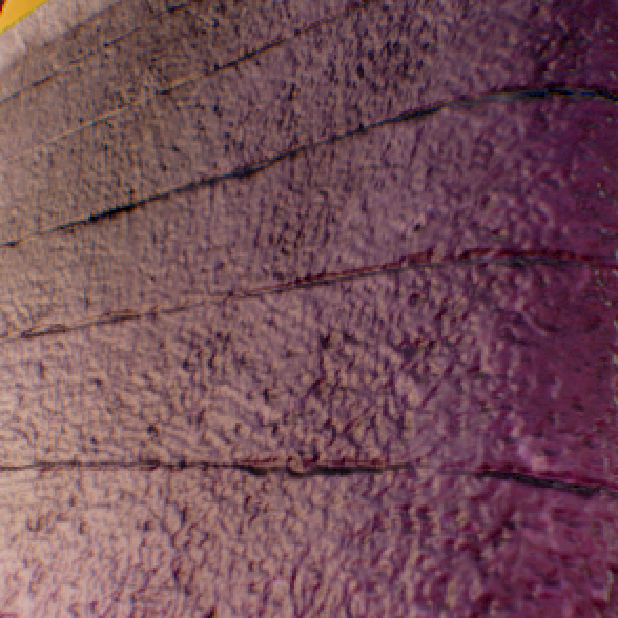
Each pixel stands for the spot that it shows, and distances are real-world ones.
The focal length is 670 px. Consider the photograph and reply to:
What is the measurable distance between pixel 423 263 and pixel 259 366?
415 mm

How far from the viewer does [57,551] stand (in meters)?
1.59

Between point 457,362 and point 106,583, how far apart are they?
2.98ft

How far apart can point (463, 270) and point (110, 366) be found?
994 mm

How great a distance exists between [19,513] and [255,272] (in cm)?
89

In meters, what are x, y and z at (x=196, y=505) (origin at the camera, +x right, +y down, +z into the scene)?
(-0.23, 0.42, 1.39)

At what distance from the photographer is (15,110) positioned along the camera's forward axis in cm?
306

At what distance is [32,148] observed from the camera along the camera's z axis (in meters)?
2.78

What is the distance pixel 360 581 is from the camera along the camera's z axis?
1.07m

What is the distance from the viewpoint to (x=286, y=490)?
126 cm

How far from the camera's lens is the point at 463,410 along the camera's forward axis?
1.13 metres

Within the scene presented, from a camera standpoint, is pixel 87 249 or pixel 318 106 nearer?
pixel 318 106

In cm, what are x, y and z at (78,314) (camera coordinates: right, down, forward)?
(-65, 3, 203)

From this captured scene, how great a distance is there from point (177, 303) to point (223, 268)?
158 mm

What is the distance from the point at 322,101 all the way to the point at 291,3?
0.47 metres

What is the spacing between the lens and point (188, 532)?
4.48 ft

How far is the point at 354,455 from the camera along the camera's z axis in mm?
1206

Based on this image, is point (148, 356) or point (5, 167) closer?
point (148, 356)

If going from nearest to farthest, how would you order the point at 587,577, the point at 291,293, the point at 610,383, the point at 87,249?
the point at 587,577
the point at 610,383
the point at 291,293
the point at 87,249

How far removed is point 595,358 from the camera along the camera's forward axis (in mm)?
1126

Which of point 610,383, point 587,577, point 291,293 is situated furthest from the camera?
point 291,293

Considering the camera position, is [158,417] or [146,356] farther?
[146,356]

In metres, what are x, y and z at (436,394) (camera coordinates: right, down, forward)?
(0.23, 0.16, 1.18)
